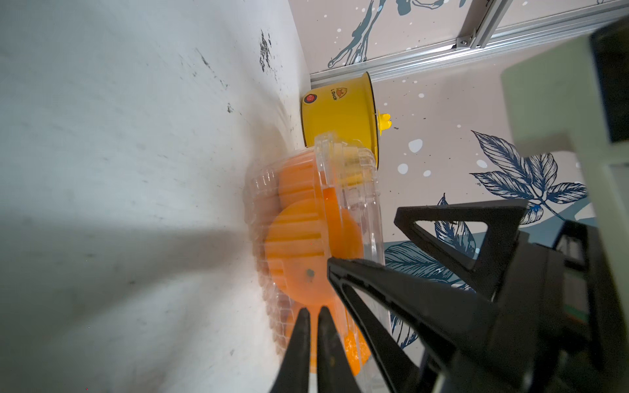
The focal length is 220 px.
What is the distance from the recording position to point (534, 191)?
429 mm

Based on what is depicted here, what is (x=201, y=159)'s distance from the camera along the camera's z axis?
11.2cm

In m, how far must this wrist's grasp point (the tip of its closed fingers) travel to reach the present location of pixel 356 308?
0.031

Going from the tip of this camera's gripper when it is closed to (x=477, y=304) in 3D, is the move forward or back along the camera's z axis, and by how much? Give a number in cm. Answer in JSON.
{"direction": "back", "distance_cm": 2.4}

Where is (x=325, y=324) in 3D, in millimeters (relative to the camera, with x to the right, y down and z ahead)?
(5, 46, 82)

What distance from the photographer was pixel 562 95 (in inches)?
18.56

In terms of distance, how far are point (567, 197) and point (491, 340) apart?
554 mm

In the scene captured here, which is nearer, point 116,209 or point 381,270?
point 116,209

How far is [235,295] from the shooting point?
13.2 centimetres

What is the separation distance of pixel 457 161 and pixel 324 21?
0.409 meters

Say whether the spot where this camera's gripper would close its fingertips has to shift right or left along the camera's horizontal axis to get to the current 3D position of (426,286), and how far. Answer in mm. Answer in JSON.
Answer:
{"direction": "right", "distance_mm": 43}

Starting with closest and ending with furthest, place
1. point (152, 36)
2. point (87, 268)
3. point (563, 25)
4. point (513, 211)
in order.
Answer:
point (87, 268), point (152, 36), point (513, 211), point (563, 25)

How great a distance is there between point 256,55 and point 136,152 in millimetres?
174

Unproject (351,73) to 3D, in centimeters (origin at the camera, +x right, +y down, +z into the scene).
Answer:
(10.5, -30.3, 60.2)

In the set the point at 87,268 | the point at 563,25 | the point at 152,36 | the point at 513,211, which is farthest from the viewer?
the point at 563,25

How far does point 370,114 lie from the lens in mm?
347

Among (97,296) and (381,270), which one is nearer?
(97,296)

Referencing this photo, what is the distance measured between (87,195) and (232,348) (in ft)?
0.339

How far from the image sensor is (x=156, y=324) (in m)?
0.081

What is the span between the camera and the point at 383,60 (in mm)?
582

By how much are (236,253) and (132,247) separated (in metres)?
0.067

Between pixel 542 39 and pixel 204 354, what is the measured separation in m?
0.823

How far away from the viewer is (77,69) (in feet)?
0.207

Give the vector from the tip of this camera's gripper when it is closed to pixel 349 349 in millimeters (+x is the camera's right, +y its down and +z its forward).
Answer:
(23, 44, 45)

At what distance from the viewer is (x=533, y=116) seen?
47.2cm

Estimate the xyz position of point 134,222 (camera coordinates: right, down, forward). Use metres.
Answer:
(-0.061, 0.010, 0.075)

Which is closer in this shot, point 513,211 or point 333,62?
point 513,211
